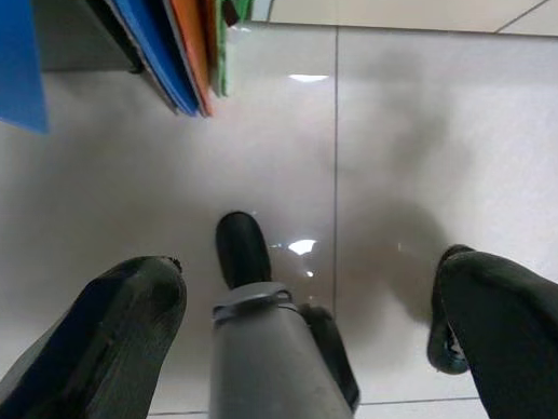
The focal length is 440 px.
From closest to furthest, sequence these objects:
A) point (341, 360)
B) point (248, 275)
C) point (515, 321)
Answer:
point (515, 321) → point (341, 360) → point (248, 275)

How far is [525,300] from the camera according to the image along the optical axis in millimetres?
72

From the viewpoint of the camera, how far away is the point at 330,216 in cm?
65.5

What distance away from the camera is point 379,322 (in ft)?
2.195

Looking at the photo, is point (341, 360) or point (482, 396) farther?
point (341, 360)

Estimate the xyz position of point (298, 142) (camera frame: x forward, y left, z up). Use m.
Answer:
(0.643, -0.028, 0.097)

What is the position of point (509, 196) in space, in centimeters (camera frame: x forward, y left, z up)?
(68.0, -36.1, 2.0)

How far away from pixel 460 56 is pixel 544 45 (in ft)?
0.446

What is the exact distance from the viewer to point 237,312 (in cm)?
28.4

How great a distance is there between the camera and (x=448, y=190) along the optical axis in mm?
670

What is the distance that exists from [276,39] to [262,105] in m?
0.095

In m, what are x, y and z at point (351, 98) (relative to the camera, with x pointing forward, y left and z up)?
(0.647, -0.106, 0.161)

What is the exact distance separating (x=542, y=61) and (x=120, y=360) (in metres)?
0.783

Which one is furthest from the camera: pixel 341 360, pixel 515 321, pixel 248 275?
pixel 248 275

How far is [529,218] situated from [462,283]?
694mm

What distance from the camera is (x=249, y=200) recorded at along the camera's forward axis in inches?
25.25

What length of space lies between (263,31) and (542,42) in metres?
0.425

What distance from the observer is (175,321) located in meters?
0.099

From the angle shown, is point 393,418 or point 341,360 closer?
point 341,360

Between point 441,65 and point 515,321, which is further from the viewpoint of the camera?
point 441,65

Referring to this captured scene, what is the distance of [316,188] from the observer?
650mm

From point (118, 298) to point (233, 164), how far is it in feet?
1.872

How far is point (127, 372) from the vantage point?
6.9 cm
